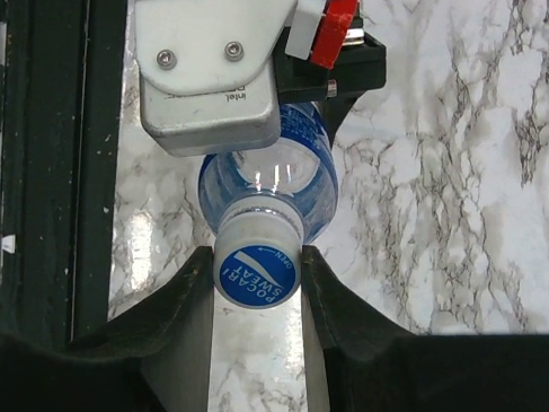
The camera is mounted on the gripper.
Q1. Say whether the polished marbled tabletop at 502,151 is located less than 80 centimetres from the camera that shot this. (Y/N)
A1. Y.

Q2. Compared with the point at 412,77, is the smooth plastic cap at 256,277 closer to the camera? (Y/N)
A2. Y.

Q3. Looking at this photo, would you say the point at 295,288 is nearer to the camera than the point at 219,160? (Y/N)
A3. Y.

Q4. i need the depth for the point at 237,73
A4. About 12.8 centimetres.

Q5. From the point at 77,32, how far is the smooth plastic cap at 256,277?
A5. About 34.1 centimetres.

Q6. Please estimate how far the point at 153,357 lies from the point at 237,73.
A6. About 8.8 centimetres.

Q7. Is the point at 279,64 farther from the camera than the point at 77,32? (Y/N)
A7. N.

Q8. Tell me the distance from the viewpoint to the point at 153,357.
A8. About 6.4 centimetres.

